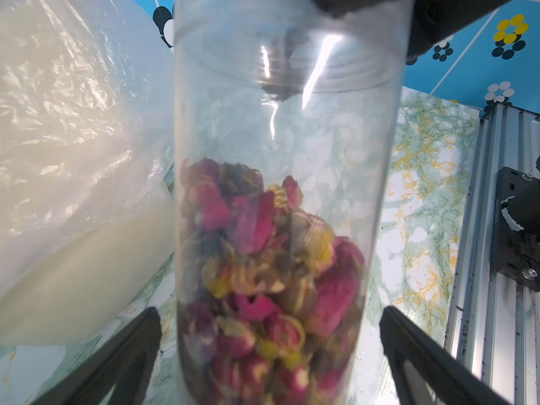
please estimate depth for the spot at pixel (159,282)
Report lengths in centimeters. 29.0 cm
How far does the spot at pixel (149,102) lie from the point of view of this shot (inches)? 5.3 in
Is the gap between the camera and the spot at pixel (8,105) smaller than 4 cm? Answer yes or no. no
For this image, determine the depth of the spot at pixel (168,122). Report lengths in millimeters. 149 mm
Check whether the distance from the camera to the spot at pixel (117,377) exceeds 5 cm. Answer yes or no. yes
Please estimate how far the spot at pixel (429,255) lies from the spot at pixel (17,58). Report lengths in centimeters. 41.8 cm
